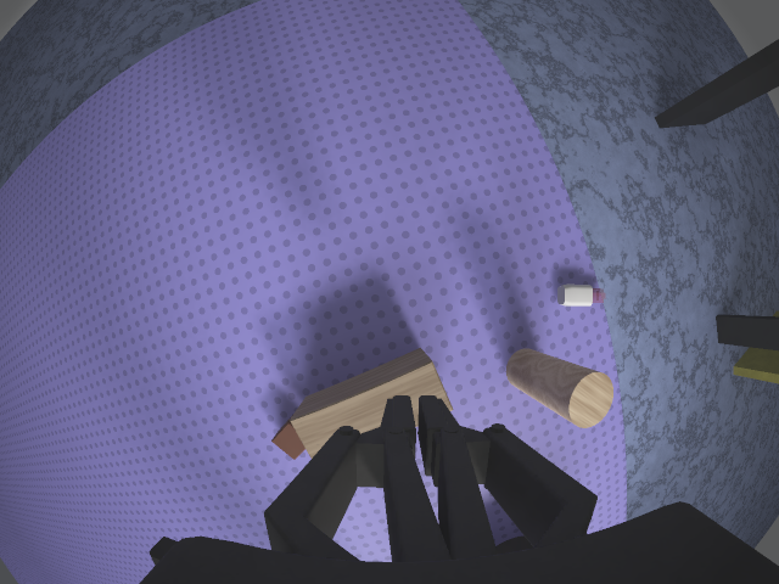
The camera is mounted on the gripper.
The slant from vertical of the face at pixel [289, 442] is 90°.
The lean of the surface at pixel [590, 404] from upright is 90°.
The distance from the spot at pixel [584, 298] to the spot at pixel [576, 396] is 10.7 cm.
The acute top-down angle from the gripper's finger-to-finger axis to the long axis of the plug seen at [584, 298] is 0°.
